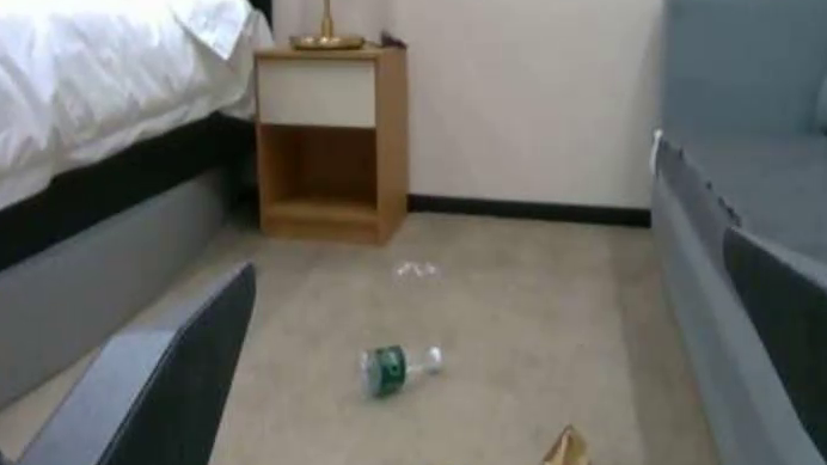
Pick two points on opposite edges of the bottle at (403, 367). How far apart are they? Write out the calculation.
Real size: about 16.7 cm
Edges: (361, 377), (442, 359)
Size in the image = sqrt((442 - 361)^2 + (377 - 359)^2) = 83 px
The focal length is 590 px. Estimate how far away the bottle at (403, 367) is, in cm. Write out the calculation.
Depth = focal length * real size / size in the image = 590 * 16.7 / 83 = 118.7 cm
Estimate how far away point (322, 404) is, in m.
1.08
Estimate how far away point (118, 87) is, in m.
1.24
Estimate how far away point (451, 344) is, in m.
1.27
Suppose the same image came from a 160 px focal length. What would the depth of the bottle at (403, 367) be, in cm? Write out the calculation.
Depth = focal length * real size / size in the image = 160 * 16.7 / 83 = 32.2 cm
